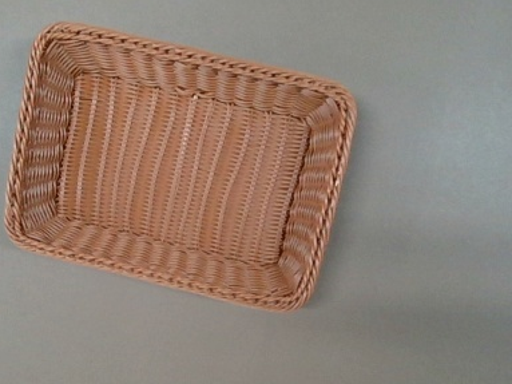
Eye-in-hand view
(1) Can the hand, opened 53 centimetres, get around the brown basket at x=39, y=155?
Solution: yes
